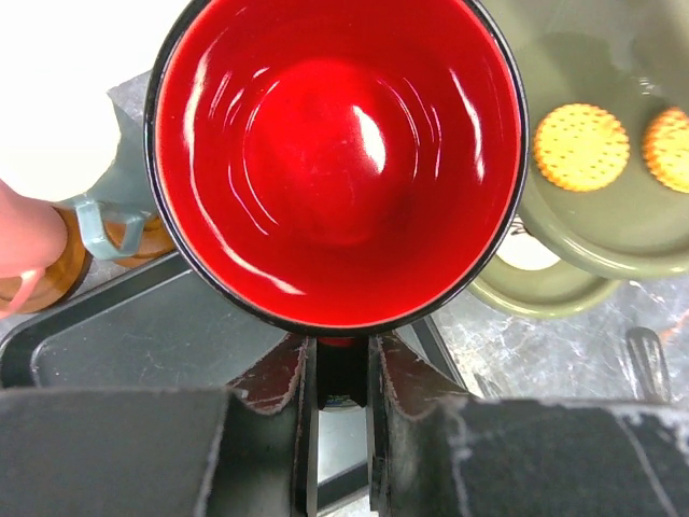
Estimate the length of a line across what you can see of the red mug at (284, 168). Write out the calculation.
True size ≈ 8.7 cm
Edges: (150, 168), (524, 168)
Size in pixels = 524 − 150 = 374 px
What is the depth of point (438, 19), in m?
0.099
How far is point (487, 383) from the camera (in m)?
0.350
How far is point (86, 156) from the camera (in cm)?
26.0
